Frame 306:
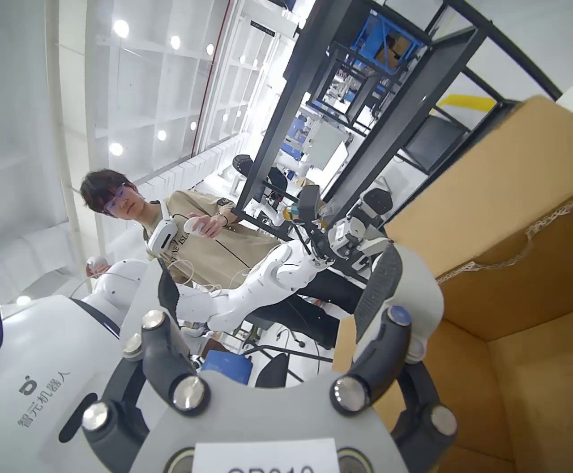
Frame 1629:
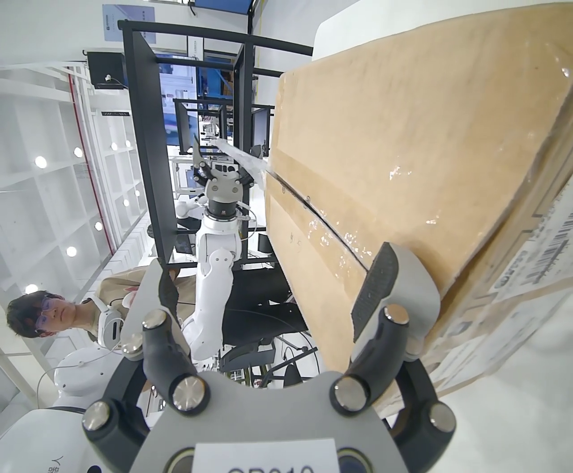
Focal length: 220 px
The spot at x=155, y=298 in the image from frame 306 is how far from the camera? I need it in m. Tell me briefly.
Its depth is about 0.089 m.
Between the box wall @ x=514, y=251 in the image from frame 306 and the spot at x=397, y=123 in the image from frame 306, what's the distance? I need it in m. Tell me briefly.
My estimate is 0.518 m.
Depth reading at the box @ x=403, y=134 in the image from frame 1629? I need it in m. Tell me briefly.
Close to 0.099 m.
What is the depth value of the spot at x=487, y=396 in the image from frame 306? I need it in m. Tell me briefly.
The depth is 0.224 m.
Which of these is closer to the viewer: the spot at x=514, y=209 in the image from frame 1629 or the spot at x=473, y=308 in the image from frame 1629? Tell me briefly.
The spot at x=514, y=209 in the image from frame 1629, it seems.
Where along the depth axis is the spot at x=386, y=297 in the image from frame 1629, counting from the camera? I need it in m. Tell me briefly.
I'd estimate 0.078 m.
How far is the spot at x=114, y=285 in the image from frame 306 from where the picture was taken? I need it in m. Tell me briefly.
About 0.418 m.
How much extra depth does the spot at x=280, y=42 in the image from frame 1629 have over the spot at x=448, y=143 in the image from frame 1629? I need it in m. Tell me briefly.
That's about 0.561 m.
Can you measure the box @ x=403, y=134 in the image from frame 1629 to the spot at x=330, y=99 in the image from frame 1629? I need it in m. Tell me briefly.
About 0.081 m apart.
